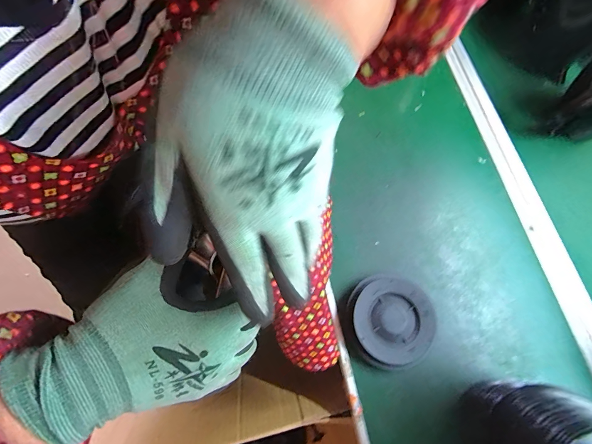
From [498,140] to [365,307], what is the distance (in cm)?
38.4

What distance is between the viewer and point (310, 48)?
0.120 metres

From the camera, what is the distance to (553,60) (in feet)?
1.939

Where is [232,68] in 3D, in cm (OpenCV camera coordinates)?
(-2.5, -6.1, 12.0)

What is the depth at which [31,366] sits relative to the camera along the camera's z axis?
0.549ft

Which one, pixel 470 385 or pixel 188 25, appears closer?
pixel 188 25

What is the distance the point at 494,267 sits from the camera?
457 millimetres

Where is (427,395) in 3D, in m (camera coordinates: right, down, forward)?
(0.177, 0.234, 0.406)

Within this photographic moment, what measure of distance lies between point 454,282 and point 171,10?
1.527 ft

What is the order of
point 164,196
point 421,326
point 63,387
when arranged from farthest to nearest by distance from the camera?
point 421,326 > point 63,387 > point 164,196

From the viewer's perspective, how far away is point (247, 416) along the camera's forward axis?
1.396 ft

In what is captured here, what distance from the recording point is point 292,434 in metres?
0.706

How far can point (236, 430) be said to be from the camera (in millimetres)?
410

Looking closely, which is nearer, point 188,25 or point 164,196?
point 164,196

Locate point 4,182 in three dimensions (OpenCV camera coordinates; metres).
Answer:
(-0.179, -0.024, 0.185)

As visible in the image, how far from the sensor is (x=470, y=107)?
0.558m

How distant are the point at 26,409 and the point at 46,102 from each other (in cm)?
16.8

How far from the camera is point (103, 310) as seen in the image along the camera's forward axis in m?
0.180

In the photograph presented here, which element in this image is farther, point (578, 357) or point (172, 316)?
point (578, 357)

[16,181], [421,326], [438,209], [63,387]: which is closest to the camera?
[63,387]

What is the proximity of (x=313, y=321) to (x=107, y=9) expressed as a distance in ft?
1.051

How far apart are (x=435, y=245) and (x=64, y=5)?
18.83 inches

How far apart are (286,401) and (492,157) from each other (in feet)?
1.719
